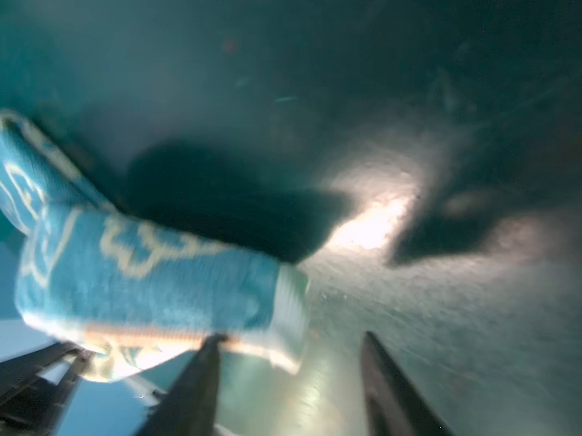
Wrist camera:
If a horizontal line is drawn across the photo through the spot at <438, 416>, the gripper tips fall above it.
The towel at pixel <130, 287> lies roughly 65 millimetres from the fingertips.
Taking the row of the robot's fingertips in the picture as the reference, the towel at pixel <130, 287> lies above it.
